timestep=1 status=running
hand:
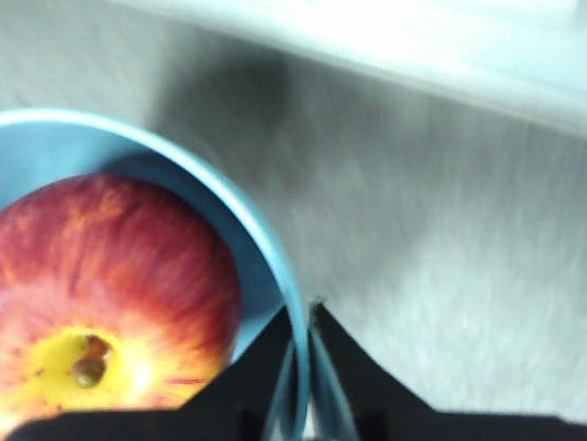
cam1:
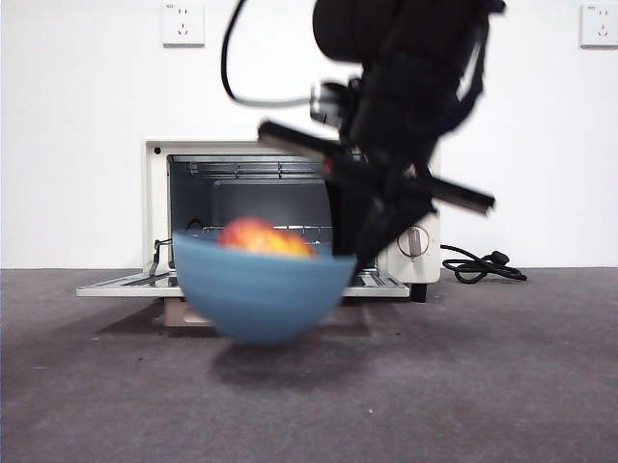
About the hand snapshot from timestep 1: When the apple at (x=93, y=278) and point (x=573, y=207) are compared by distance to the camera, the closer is the apple at (x=93, y=278).
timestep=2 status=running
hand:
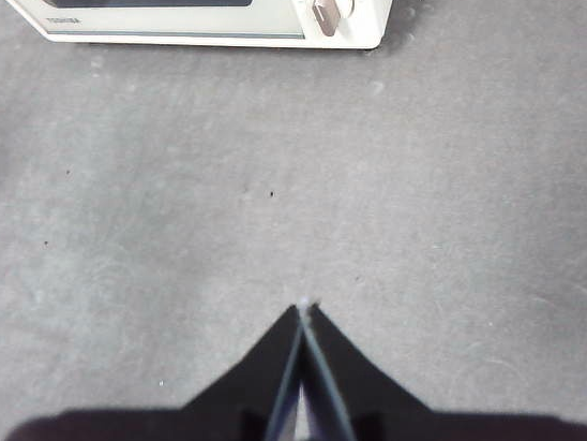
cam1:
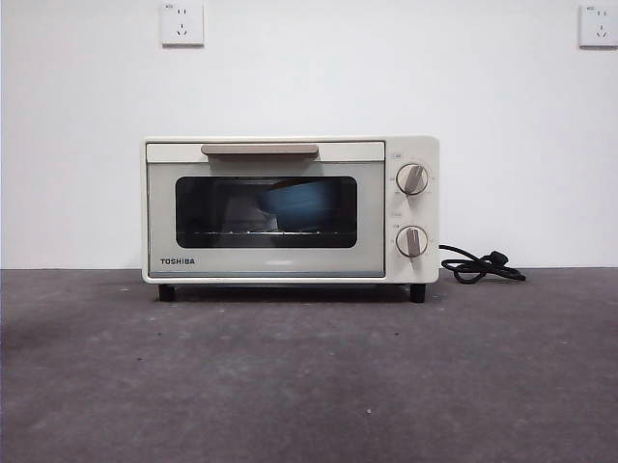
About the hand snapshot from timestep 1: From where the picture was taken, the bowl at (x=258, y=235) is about eleven centimetres away.
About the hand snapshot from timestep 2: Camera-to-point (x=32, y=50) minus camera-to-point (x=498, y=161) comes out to twenty-one centimetres.
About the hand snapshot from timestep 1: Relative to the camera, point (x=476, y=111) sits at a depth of sixteen centimetres.
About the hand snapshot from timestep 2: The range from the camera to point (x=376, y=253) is thirty-six centimetres.
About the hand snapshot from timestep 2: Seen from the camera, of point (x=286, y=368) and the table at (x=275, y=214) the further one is the table at (x=275, y=214).
